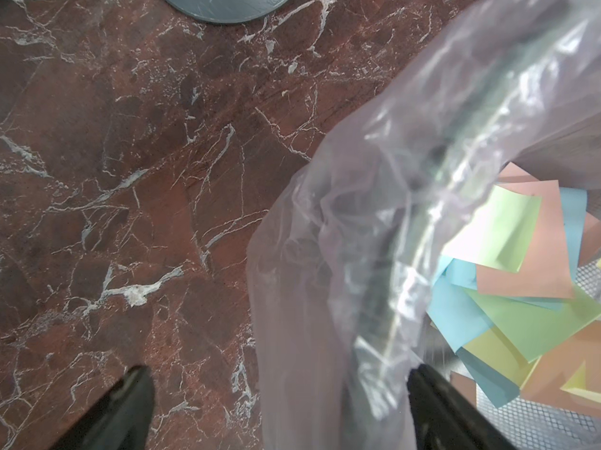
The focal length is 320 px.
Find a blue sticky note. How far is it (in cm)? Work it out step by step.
Pixel: (460, 319)
Endpoints: (434, 324), (471, 299)
Size in the image = sqrt((471 - 434)**2 + (324 - 299)**2) = 45 px
Real size ~ 3.2 cm
Distance = focal length * real size / size in the image = 320 * 3.2 / 45 = 22.8 cm
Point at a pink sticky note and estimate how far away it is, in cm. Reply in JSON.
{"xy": [543, 277], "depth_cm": 20.6}
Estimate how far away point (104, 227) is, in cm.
33.9
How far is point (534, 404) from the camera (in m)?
0.224
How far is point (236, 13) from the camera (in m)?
0.329
